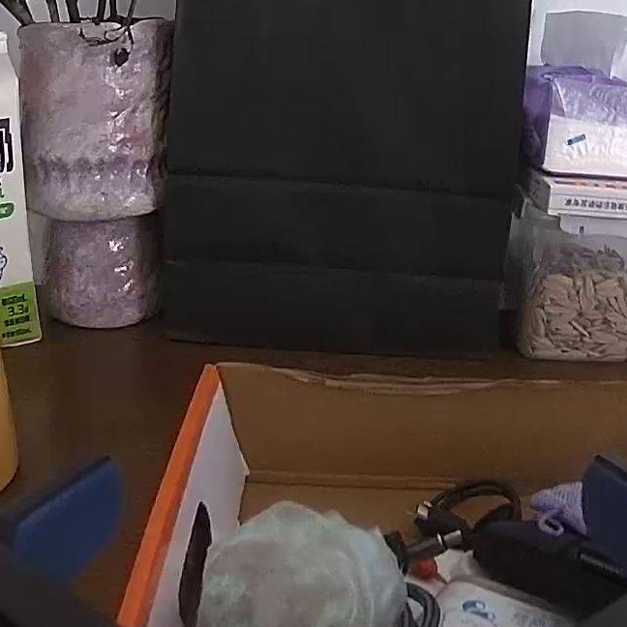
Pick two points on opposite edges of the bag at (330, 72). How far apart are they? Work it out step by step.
Real span ≈ 24.6 cm
Edge pixels: (176, 60), (522, 87)
Span in pixels = √((522 − 176)² + (87 − 60)²) = 347 px
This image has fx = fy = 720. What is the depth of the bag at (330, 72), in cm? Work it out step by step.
Distance from the camera = focal length × real span ÷ span in pixels = 720 × 24.6 ÷ 347 = 51.0 cm
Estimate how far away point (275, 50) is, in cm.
49.1
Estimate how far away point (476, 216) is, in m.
0.516
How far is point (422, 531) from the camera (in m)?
0.335
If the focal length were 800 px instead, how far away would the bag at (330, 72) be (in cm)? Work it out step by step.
Distance from the camera = focal length × real span ÷ span in pixels = 800 × 24.6 ÷ 347 = 56.7 cm
